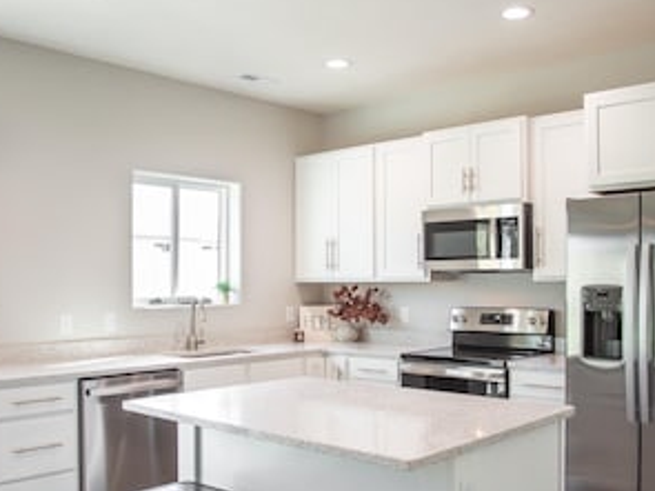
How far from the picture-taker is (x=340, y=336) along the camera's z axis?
545 centimetres

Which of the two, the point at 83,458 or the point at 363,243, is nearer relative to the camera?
the point at 83,458

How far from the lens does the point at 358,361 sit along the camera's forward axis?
4.78 metres

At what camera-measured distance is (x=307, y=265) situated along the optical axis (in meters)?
5.62

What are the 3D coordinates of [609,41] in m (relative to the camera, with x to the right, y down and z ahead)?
(1.57, -1.12, 4.17)

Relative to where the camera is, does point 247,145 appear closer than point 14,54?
No

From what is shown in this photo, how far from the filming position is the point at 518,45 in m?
4.28

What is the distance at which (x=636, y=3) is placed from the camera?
11.8ft

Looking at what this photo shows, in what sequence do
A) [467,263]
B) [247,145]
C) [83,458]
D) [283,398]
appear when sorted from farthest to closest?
[247,145] → [467,263] → [83,458] → [283,398]

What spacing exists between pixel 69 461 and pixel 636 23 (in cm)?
367

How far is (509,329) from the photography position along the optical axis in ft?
15.3

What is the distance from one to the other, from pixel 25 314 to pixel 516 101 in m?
3.27

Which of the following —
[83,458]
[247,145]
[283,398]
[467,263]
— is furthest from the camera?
[247,145]

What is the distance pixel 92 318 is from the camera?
176 inches

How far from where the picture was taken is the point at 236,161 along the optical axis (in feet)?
17.5

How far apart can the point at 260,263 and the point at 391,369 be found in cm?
142

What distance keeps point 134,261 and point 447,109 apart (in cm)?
237

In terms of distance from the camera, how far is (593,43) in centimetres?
422

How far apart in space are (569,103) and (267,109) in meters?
2.19

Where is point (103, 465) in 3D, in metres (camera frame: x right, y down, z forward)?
(-1.17, 1.16, 3.82)

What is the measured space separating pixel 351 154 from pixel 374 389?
8.88 ft

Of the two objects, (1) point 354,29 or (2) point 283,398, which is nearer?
(2) point 283,398

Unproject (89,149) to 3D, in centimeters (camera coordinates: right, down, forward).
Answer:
(-141, -55, 453)
